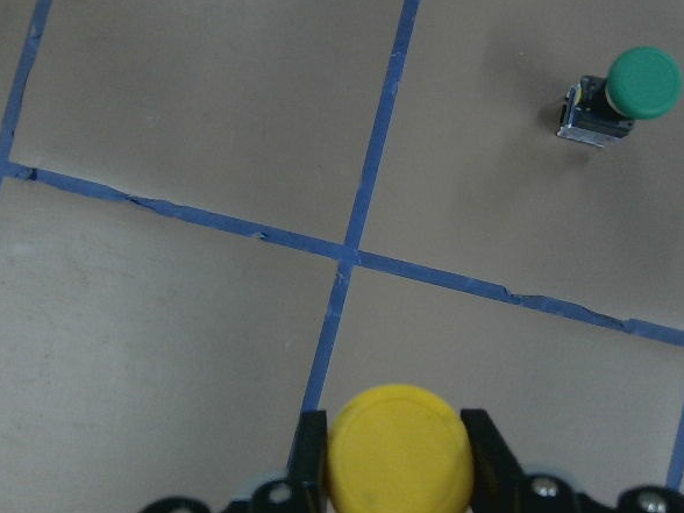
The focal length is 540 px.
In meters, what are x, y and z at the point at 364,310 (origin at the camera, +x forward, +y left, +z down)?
(0.353, -0.015, 0.035)

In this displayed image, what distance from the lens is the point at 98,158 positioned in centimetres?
35.9

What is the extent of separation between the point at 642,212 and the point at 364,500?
30.4cm

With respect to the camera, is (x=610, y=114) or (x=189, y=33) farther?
(x=189, y=33)

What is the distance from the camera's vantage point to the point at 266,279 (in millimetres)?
355

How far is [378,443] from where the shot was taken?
13.9 cm

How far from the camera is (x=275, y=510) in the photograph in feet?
0.354

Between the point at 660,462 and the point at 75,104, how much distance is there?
1.475ft

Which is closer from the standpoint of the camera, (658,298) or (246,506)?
(246,506)

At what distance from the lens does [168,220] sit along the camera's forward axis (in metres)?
0.357

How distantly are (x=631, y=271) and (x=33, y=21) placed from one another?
430mm

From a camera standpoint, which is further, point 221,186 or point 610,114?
point 221,186

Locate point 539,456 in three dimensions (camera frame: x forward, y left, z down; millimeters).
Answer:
(348, -127, 129)

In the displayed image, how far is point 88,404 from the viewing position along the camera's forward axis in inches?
14.02

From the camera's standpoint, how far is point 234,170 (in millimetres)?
357

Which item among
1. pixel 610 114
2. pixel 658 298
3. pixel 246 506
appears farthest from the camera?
pixel 658 298

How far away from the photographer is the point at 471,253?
0.352 metres

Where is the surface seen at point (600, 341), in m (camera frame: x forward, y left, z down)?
(0.349, -0.168, 0.055)

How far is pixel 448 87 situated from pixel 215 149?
6.26 inches

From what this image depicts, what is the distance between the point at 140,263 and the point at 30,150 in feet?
0.344

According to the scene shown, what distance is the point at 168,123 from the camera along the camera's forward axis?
0.359 metres

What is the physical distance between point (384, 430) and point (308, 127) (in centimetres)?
25.5

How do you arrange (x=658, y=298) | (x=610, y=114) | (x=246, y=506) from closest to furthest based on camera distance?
(x=246, y=506) < (x=610, y=114) < (x=658, y=298)
